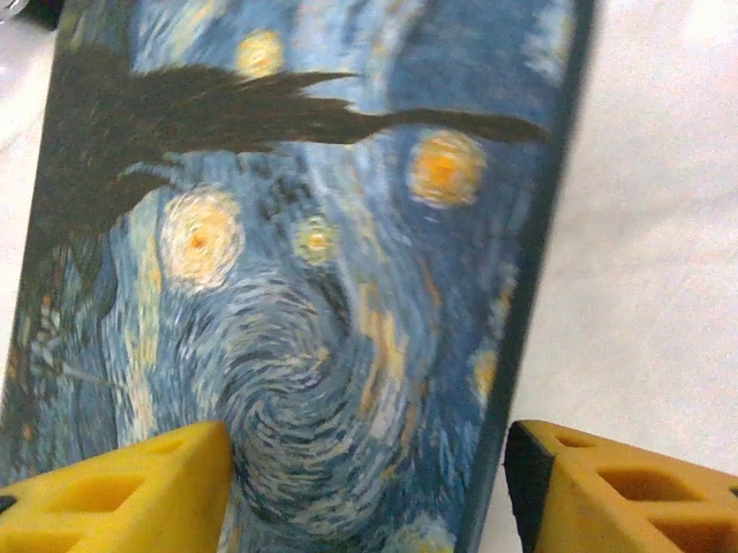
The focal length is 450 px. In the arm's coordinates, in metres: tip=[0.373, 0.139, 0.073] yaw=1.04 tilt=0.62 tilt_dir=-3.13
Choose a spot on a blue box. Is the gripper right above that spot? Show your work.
Blue box: pixel (313, 254)
Going straight down, the gripper lands at: (370, 448)
Offset right in the picture ~ -0.007 m
Offset up in the picture ~ 0.039 m
Picture right, in the arm's axes = (cos(yaw), sin(yaw)) = (cos(1.04), sin(1.04)) = (0.506, 0.862)
Picture up, in the arm's axes = (-sin(yaw), cos(yaw)) = (-0.862, 0.506)
Move = offset right * picture right + offset up * picture up = -0.007 * (0.506, 0.862) + 0.039 * (-0.862, 0.506) = (-0.037, 0.014) m
Goal = tip + move = (0.373, 0.139) + (-0.037, 0.014) = (0.336, 0.153) m
Distance to move = sqrt((-0.037)**2 + 0.014**2) = 0.040 m
Lined up (within 0.02 m)? 0.040 >= 0.02, so no
